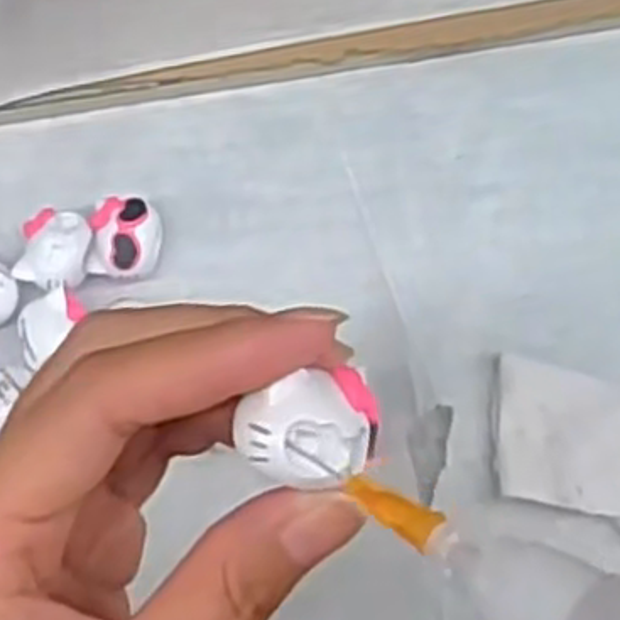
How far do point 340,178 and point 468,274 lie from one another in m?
0.051

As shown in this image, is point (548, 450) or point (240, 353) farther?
point (548, 450)

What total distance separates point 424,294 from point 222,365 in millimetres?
188

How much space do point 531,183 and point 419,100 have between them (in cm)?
4.5

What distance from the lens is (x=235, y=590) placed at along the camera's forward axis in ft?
0.627

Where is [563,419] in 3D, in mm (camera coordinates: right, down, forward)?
(76, 33, 360)

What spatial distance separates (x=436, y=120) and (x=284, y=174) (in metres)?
0.054

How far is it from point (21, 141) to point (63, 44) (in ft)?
0.114

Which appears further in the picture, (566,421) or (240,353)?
(566,421)

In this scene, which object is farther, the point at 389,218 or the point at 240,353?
the point at 389,218

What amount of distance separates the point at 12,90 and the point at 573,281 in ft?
0.620

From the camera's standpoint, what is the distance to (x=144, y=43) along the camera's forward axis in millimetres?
363

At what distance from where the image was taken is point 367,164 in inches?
14.71

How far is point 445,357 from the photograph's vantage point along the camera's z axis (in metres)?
0.363

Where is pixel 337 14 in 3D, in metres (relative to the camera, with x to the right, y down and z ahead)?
(0.009, -0.098, 0.373)

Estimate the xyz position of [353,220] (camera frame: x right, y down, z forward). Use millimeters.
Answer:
(14, -29, 370)

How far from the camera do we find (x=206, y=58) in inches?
14.22

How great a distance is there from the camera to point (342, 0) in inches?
14.73

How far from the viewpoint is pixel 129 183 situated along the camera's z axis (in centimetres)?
36.6

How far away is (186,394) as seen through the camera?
18.5 centimetres

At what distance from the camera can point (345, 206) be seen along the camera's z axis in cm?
37.1
